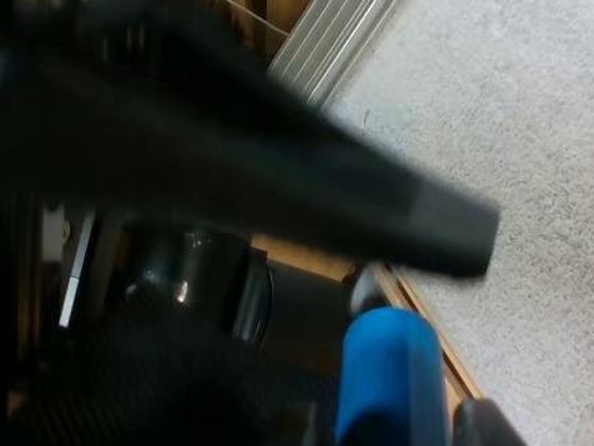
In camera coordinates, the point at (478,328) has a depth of 0.417 m.
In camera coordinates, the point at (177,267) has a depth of 0.397 m.
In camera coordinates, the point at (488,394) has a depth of 0.400 m.
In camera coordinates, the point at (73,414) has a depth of 0.143 m.
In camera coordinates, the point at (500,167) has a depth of 0.434 m.
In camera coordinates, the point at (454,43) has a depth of 0.490 m.
